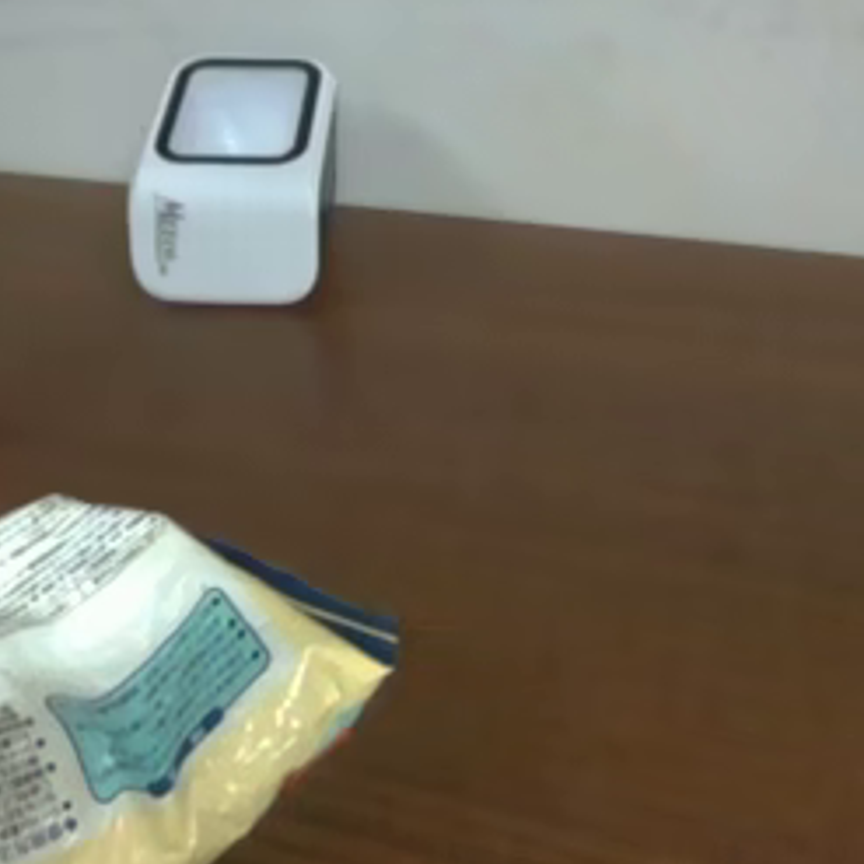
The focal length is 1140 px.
The width of the scanner @ [236, 176] is 0.092 m.
The z-distance from the camera to the scanner @ [236, 176] is 0.531 m.
